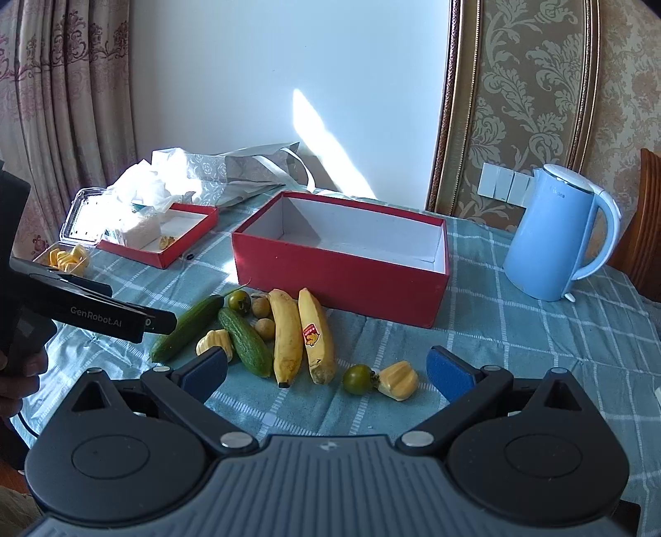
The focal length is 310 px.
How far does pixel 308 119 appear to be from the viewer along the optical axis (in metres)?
0.873

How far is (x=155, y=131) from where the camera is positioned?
3.508ft

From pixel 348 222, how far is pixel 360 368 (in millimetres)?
309

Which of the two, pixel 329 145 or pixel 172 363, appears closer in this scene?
pixel 172 363

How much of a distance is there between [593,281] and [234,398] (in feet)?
2.532

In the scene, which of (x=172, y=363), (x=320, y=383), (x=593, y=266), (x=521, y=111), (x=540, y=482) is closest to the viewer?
(x=540, y=482)

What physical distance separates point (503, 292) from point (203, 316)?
50.1 cm

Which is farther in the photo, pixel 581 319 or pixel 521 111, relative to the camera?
pixel 521 111

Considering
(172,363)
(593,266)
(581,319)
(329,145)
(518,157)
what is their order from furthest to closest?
1. (329,145)
2. (518,157)
3. (581,319)
4. (593,266)
5. (172,363)

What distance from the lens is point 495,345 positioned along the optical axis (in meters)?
0.396

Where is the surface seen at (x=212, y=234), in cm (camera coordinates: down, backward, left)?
(-8.4, -60.9, 24.0)

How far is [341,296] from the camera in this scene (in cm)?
43.3

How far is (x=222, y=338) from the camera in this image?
35.8 centimetres

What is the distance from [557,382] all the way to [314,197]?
0.526 meters

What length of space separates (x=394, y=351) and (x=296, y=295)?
0.164m

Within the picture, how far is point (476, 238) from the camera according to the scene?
0.641 m

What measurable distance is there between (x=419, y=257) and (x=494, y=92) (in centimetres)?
47.6

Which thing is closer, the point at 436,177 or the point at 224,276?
the point at 224,276

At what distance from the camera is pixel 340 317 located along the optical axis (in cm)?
43.7

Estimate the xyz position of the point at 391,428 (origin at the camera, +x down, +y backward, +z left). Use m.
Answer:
(0.167, -0.301, -0.068)

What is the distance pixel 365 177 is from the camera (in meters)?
0.921

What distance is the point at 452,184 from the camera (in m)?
0.744

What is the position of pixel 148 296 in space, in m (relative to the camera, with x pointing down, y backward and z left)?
(0.035, -0.451, 0.298)
